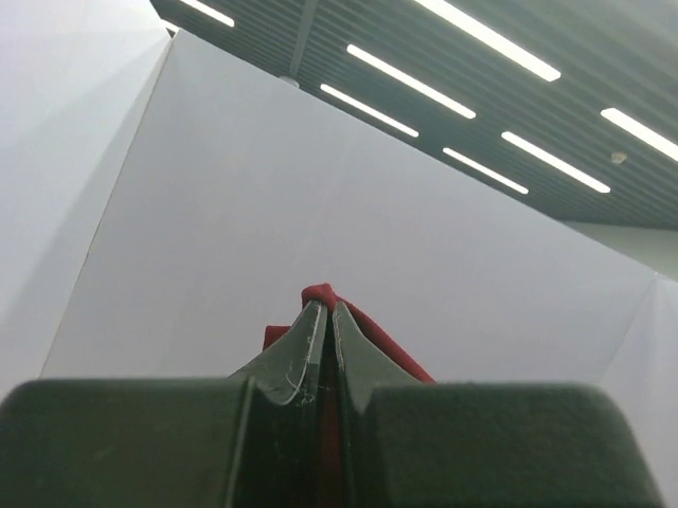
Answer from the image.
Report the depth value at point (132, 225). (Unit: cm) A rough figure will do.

79 centimetres

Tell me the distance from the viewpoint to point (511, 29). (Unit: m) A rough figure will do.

2.81 metres

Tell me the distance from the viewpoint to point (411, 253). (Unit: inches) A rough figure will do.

34 inches

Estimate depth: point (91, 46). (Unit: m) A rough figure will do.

0.54 metres

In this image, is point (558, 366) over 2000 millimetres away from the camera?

no

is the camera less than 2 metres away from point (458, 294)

yes

